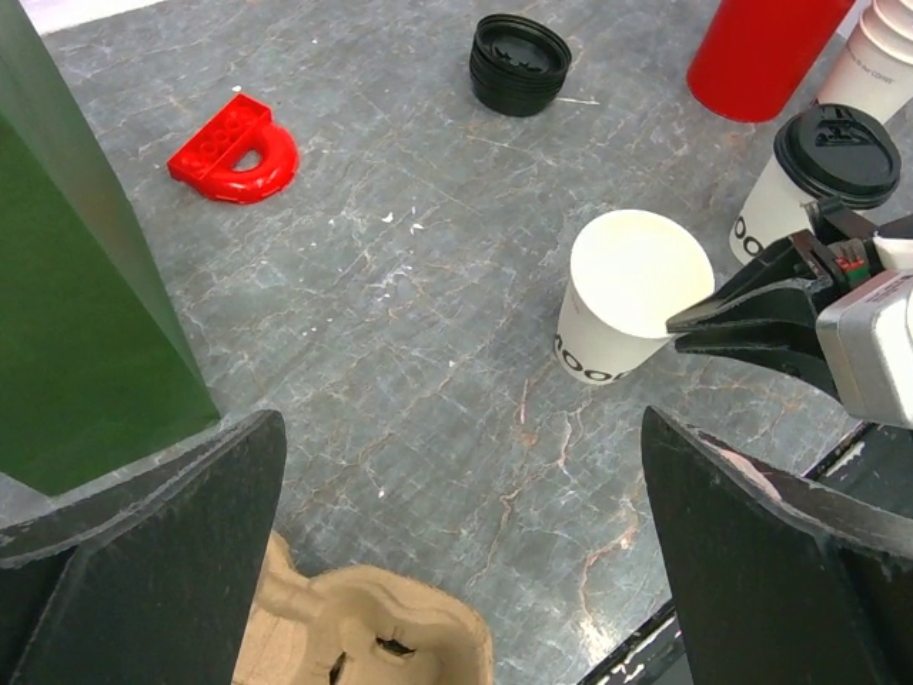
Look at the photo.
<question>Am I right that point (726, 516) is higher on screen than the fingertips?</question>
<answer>Nope</answer>
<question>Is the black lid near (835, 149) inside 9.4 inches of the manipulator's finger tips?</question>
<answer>Nope</answer>
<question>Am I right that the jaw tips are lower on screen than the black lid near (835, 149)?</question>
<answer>Yep</answer>
